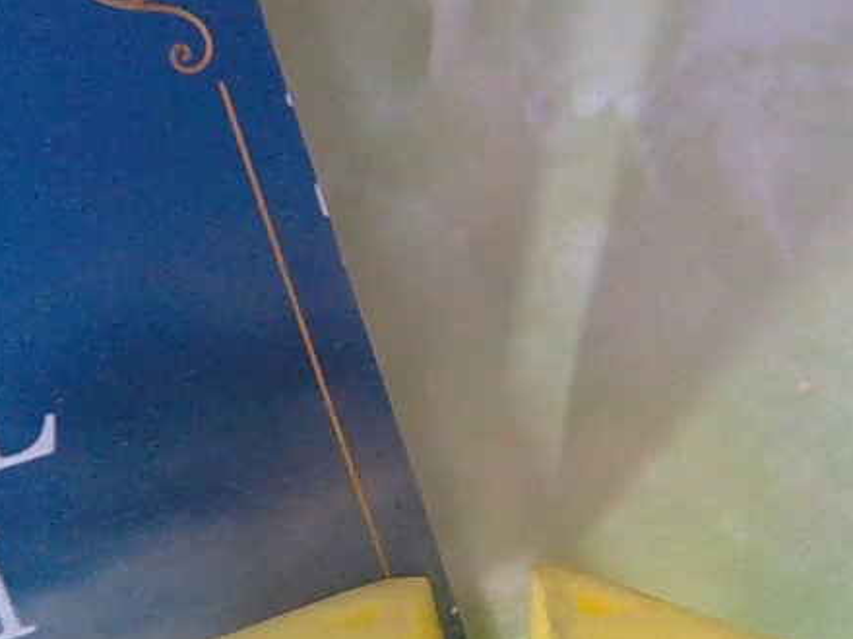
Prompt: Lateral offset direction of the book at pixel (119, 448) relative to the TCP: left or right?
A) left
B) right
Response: A

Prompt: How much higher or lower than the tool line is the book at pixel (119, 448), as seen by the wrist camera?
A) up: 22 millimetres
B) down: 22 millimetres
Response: A

